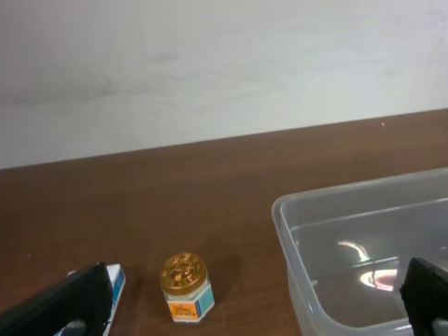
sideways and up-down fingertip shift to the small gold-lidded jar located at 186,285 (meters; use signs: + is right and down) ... [-0.06, +0.12]
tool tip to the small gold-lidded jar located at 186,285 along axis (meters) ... 0.11
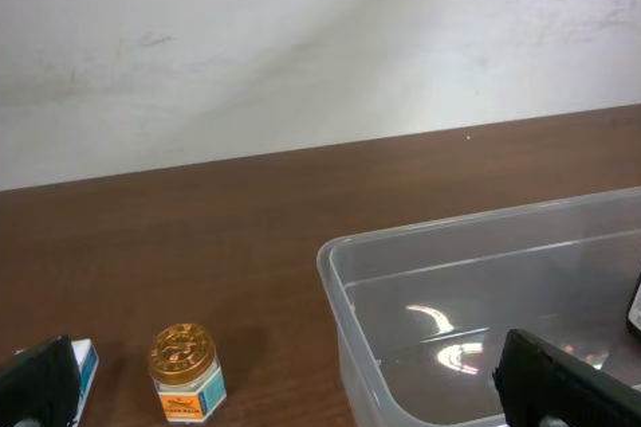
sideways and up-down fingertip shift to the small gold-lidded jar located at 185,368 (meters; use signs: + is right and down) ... [-0.06, +0.12]
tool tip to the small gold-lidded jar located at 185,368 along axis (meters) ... 0.11
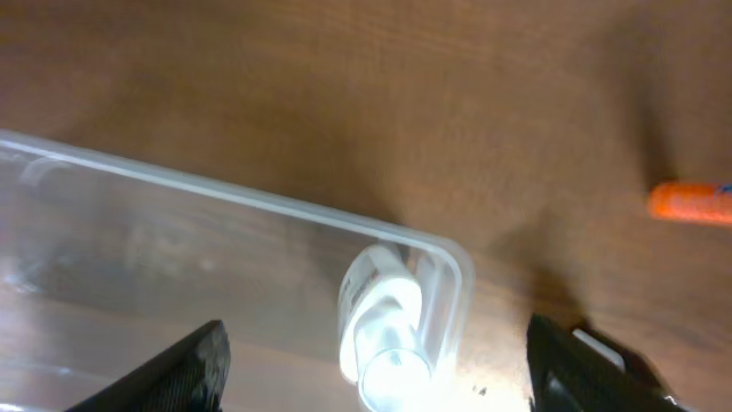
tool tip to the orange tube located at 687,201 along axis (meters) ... 0.17
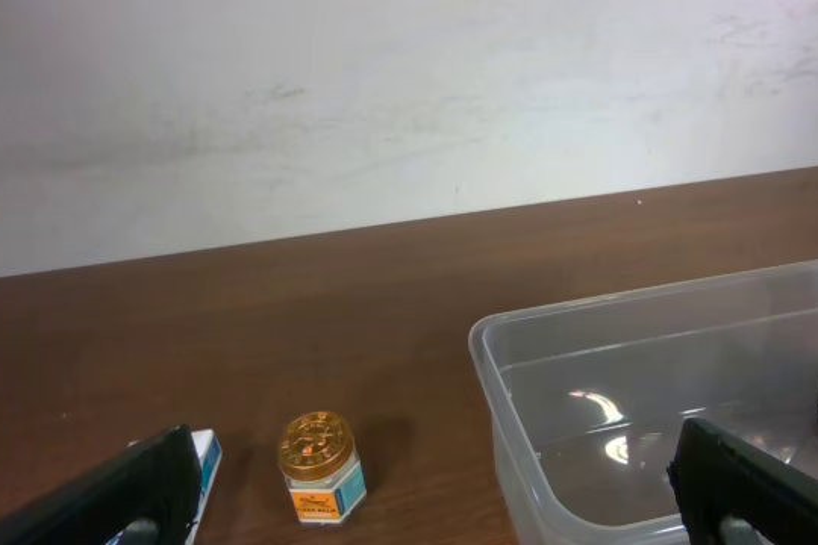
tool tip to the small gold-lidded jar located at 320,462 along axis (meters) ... 0.11
